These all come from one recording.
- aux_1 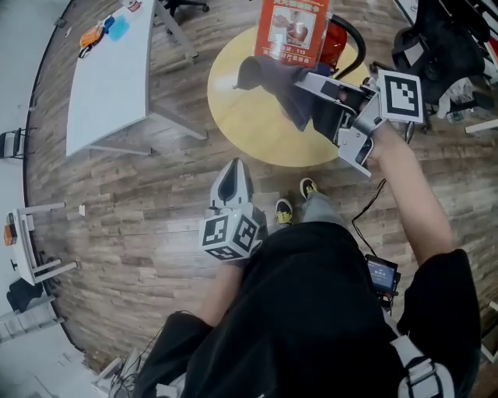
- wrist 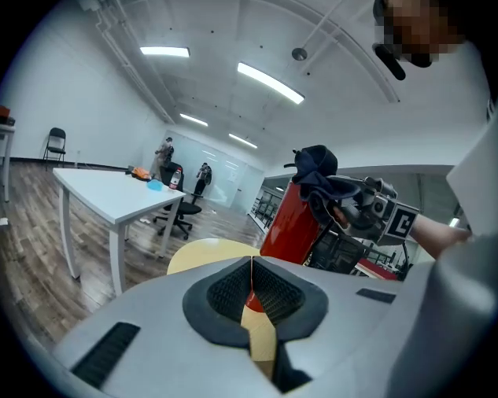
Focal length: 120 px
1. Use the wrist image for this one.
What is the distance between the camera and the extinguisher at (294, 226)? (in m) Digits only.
0.28
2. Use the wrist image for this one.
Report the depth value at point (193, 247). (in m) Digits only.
0.48
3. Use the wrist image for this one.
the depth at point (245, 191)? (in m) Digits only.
5.43
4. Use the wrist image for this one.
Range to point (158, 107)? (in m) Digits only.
3.20
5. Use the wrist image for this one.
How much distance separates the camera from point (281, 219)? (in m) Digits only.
0.31
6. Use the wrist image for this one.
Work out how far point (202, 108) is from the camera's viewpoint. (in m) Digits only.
4.16
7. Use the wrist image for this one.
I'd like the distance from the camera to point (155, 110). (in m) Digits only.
3.46
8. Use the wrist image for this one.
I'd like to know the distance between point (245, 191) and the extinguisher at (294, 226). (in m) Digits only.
5.17
